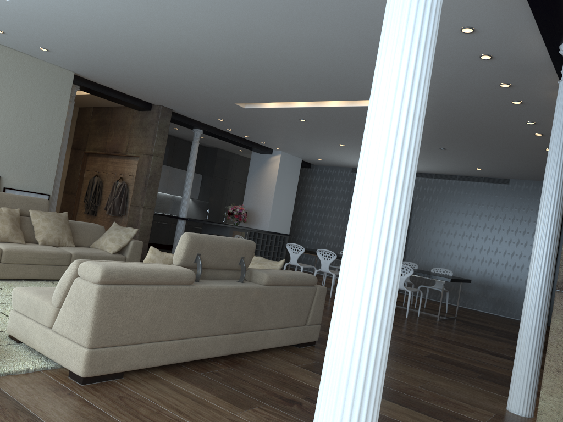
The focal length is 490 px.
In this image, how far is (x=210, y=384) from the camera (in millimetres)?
3195

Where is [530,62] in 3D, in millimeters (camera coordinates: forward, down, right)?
(4544, -1381, 2319)

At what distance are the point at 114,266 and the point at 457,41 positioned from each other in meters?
3.48

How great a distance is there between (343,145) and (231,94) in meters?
3.30

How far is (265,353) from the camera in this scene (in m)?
4.20

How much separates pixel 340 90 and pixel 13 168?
4962 millimetres

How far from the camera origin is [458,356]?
548cm

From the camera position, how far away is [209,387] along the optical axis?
314 cm

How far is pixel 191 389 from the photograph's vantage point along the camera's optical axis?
305 centimetres

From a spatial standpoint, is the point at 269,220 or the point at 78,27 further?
the point at 269,220

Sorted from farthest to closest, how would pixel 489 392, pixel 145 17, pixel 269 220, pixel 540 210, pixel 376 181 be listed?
pixel 269 220 > pixel 145 17 > pixel 489 392 > pixel 540 210 > pixel 376 181

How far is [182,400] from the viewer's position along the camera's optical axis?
285cm

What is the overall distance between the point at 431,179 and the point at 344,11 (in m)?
8.34

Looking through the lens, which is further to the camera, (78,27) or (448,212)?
(448,212)

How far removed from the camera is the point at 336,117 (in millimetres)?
7884

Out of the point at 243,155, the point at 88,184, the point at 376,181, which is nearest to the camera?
the point at 376,181

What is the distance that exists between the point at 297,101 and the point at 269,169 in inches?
206

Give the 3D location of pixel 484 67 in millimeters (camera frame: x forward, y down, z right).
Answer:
(4831, -1425, 2007)

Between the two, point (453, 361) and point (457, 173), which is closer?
point (453, 361)

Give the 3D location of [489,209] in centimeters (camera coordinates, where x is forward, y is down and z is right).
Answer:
(1095, -3, 467)

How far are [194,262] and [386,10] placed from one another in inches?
103

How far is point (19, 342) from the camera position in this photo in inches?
131

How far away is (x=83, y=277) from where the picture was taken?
9.58 ft
